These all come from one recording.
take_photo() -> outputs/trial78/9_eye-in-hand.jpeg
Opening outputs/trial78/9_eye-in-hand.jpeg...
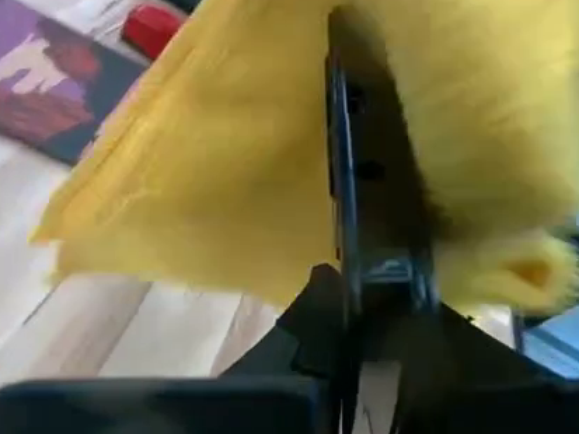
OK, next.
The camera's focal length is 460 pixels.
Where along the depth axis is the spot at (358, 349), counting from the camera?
Depth: 7.2 centimeters.
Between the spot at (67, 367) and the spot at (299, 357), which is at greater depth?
The spot at (67, 367) is more distant.
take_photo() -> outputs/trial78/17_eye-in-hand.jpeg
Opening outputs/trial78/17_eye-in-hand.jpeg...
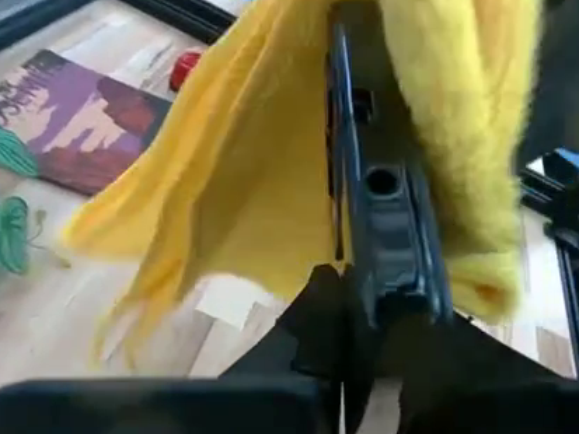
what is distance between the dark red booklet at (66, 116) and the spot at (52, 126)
Around 2.0 centimeters.
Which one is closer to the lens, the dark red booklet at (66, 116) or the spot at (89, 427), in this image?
I'd say the spot at (89, 427).
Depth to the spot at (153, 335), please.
38.5 centimeters.
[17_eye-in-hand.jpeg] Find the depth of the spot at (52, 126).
Maybe 47.8 centimeters.
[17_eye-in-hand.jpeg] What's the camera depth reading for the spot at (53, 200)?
Roughly 43.3 centimeters from the viewpoint.
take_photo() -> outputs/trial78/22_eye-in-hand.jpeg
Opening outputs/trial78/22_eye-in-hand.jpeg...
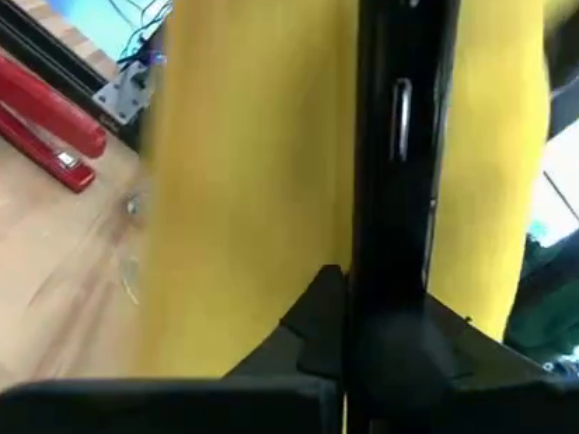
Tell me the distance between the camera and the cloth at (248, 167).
Maybe 12.6 centimeters.
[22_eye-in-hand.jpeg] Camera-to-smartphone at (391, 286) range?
Approximately 8.1 centimeters.
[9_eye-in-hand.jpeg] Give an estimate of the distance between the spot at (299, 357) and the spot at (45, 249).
About 35.0 centimeters apart.
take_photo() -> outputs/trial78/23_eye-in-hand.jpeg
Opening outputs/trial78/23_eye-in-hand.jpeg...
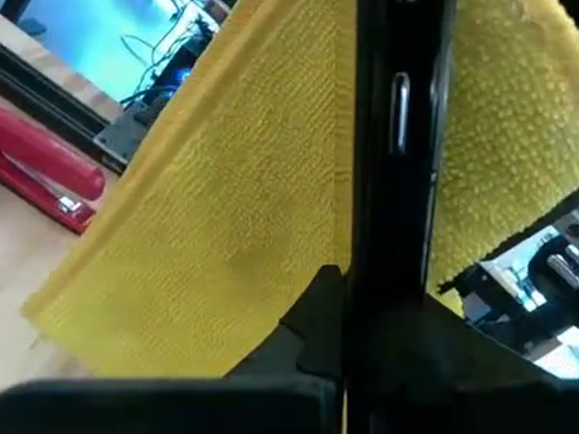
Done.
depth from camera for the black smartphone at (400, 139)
The black smartphone at (400, 139) sits about 8.1 centimeters away.
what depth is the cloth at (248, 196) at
Roughly 13.6 centimeters.
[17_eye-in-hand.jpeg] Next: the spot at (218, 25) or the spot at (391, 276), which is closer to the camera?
I'd say the spot at (391, 276).
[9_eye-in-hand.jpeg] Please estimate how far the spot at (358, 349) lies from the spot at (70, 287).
That's roughly 33.1 centimeters.
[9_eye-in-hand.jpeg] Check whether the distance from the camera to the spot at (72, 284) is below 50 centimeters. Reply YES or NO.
YES
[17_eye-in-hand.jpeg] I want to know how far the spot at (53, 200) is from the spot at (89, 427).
My estimate is 44.5 centimeters.
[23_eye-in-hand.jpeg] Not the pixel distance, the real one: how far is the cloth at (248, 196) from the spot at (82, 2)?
The distance is about 354.3 centimeters.
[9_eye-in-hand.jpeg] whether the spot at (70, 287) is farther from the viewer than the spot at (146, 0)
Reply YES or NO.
NO
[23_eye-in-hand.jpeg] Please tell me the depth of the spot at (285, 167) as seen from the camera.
I'd estimate 12.9 centimeters.
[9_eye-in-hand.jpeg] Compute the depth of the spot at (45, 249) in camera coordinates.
It's 36.0 centimeters away.
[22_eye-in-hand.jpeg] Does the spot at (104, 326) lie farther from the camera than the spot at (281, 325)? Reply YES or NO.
YES
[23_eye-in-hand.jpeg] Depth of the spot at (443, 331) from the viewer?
Roughly 7.1 centimeters.
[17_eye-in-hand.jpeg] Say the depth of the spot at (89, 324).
Approximately 37.3 centimeters.
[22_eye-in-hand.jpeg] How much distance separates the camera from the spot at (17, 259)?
It's roughly 41.0 centimeters from the lens.
